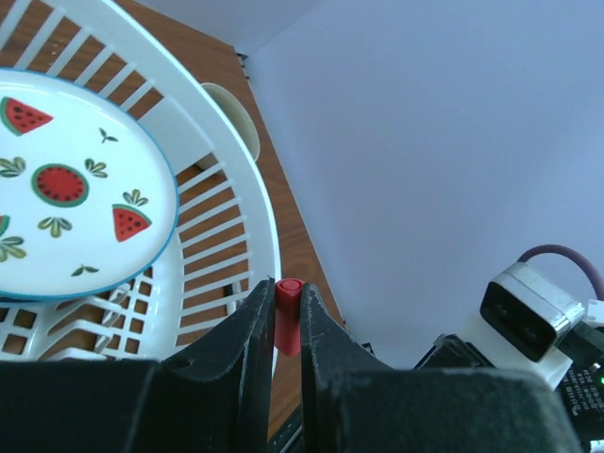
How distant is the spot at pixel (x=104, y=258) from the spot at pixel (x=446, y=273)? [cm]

62.9 cm

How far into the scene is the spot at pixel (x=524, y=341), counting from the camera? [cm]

20.1 cm

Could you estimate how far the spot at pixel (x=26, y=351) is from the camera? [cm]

30.6 cm

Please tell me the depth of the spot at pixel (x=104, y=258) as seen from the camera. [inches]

11.9 in

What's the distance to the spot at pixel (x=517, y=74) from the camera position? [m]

0.635 m

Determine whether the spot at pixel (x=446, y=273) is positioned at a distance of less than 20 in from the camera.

Nope

